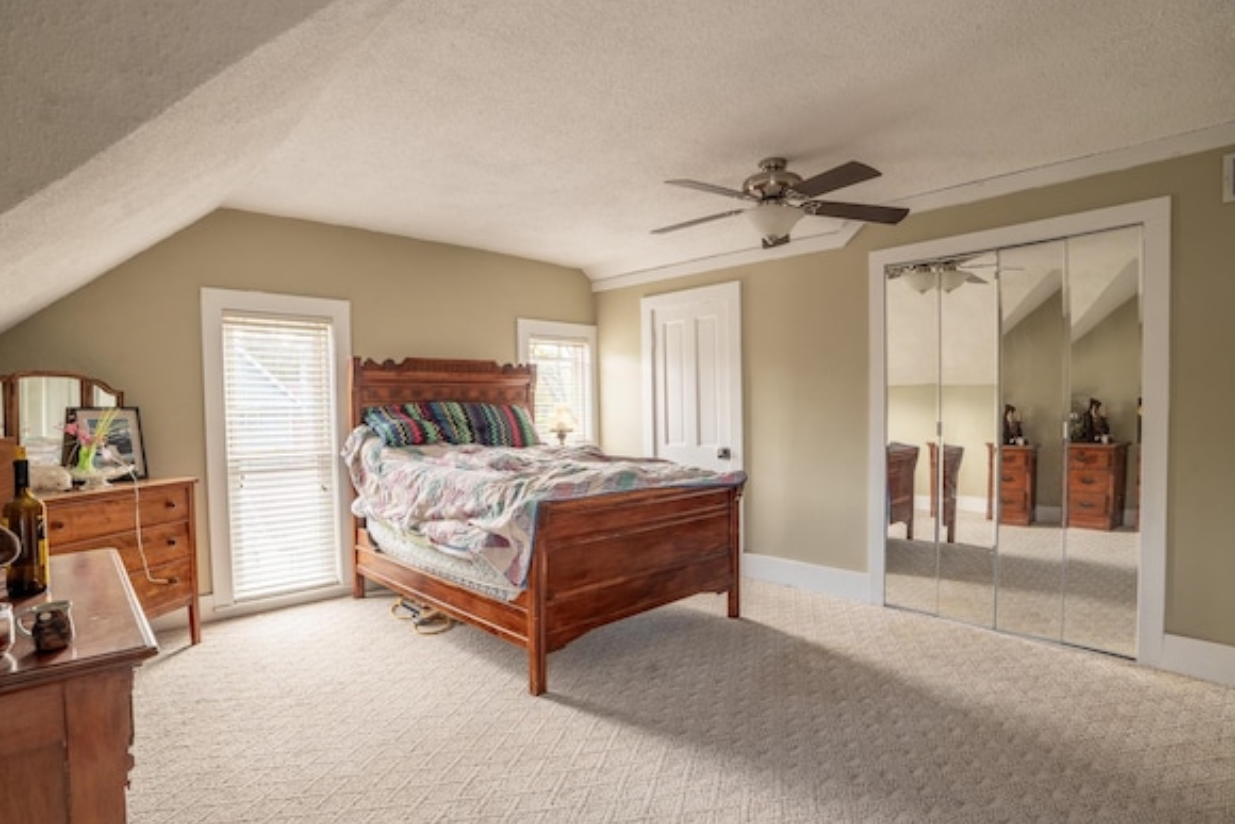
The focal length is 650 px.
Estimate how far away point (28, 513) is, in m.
1.581
